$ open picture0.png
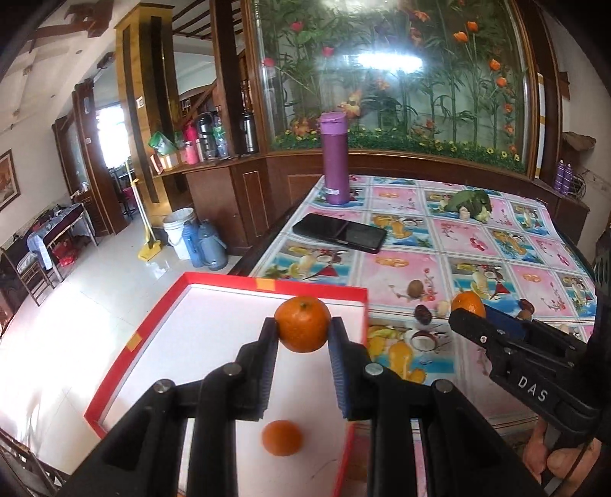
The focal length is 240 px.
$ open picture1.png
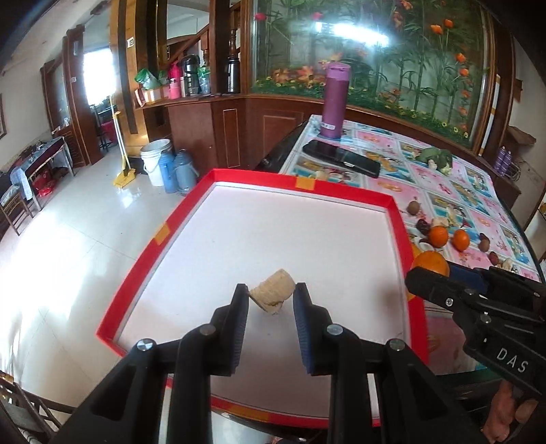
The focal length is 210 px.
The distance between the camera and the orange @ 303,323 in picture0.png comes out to 0.4 ft.
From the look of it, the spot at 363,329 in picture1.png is 0.5 ft from the camera.
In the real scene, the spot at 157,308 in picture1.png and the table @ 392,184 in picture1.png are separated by 1.4 ft, point to point.
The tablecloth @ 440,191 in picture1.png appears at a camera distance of 1.2 ft.
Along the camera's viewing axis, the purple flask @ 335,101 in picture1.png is 1.5 ft out.
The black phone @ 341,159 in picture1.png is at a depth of 1.3 ft.
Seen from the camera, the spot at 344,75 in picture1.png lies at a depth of 1.3 ft.
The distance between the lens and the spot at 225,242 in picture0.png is 5.8 ft.
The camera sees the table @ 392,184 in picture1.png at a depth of 1.2 ft.
